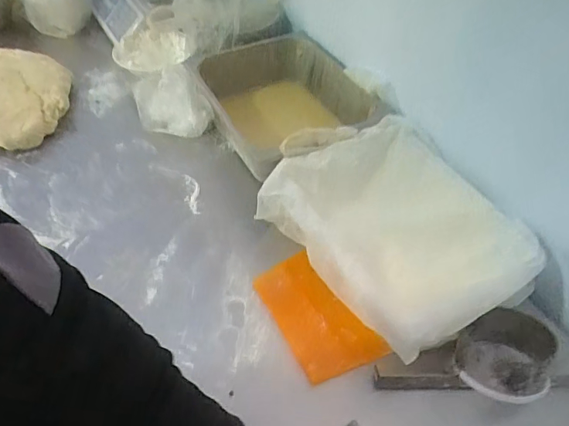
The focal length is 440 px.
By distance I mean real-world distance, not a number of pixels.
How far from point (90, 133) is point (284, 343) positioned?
0.622 m

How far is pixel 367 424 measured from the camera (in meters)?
0.508

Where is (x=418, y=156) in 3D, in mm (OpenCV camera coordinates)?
(212, -90, 699)

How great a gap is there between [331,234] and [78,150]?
545 millimetres

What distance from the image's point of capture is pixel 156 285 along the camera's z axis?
2.066ft

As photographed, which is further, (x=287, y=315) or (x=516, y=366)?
(x=287, y=315)

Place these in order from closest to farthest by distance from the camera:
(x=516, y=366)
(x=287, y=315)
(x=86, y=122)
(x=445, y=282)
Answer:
(x=516, y=366) < (x=445, y=282) < (x=287, y=315) < (x=86, y=122)

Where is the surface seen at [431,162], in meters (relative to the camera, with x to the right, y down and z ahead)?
(0.233, -0.080, 0.697)

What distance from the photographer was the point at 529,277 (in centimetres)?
52.6

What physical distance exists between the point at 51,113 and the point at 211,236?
47.6 centimetres

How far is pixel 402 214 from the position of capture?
65.3cm

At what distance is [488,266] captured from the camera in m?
0.531

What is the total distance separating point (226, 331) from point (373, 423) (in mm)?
215

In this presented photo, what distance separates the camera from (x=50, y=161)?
32.50 inches

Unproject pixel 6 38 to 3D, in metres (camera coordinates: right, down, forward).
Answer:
(-0.725, -0.457, 1.152)

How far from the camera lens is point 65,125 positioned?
0.909 meters

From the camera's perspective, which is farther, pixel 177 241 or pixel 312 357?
pixel 177 241

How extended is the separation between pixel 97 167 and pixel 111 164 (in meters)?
0.027

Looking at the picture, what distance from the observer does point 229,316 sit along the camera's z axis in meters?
0.604

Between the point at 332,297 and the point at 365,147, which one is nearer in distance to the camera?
the point at 332,297

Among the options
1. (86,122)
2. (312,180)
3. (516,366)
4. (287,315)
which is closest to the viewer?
(516,366)

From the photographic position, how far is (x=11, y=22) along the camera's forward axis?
1.147 metres

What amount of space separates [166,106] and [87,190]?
23.4 cm
